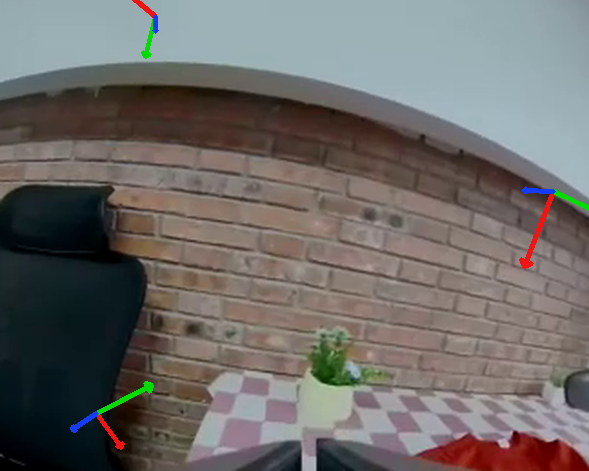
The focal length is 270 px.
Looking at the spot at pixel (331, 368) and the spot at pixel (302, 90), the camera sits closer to the spot at pixel (331, 368).
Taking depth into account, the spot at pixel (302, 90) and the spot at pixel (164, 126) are 34.6 centimetres apart.
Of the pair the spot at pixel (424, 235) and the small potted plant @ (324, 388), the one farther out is the spot at pixel (424, 235).
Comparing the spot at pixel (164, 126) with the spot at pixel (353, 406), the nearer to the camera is the spot at pixel (353, 406).
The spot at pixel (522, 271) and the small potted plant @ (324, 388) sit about 71.7 centimetres from each other.
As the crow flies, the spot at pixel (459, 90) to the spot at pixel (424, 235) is 36.3 centimetres.
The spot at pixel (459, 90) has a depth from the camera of 57.1 centimetres.
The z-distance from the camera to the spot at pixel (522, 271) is 69.3 centimetres.
